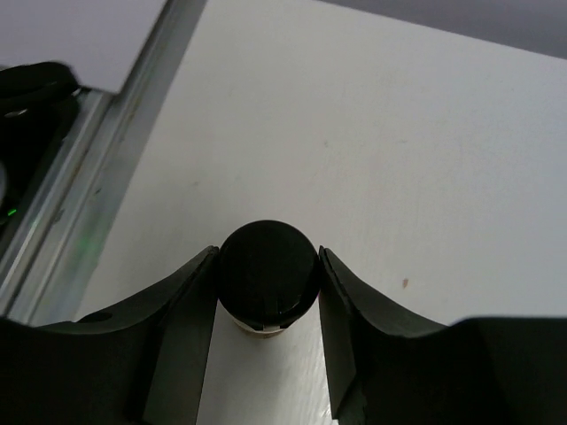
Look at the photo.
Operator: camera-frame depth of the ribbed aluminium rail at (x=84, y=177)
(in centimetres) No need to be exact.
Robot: 26 centimetres
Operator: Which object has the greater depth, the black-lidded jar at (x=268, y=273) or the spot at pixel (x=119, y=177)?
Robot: the spot at pixel (x=119, y=177)
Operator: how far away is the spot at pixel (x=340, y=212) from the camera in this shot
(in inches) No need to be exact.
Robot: 10 inches
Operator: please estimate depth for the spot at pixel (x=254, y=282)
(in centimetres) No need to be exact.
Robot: 12 centimetres
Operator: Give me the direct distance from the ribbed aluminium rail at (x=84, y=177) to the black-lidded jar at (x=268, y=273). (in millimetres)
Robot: 203 millimetres
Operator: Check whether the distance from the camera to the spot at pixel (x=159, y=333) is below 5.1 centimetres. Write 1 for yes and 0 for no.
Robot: 0
